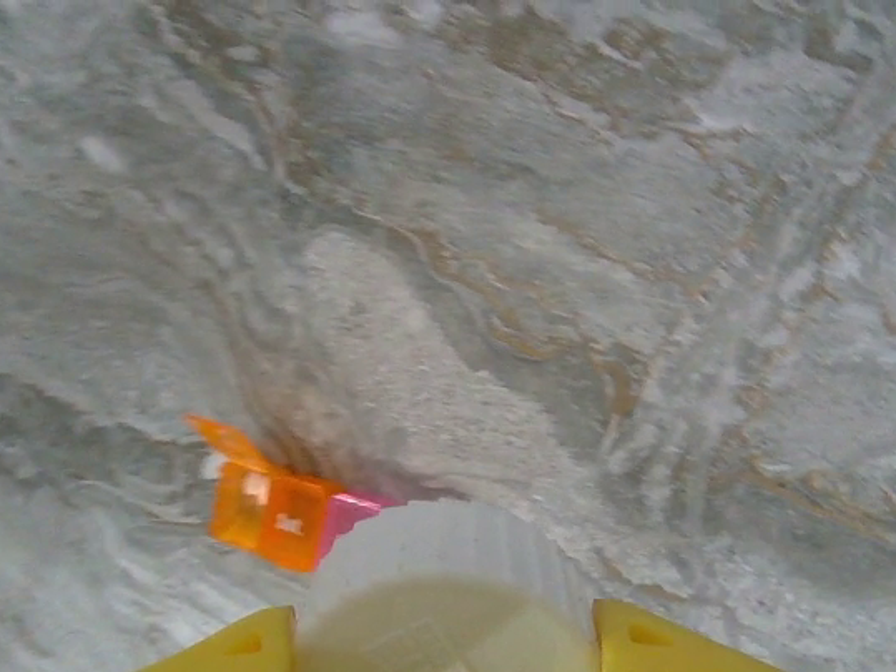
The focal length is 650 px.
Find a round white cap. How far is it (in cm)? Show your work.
Location: (448, 657)
Edges: (296, 650), (594, 650)
Span in the image = 594 - 296 = 298 px
Physical span ≈ 3.7 cm
Distance = focal length × physical span / span in the image = 650 × 3.7 / 298 = 8.1 cm
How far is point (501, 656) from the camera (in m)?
0.077
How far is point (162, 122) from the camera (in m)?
0.331
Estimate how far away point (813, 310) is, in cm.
24.4
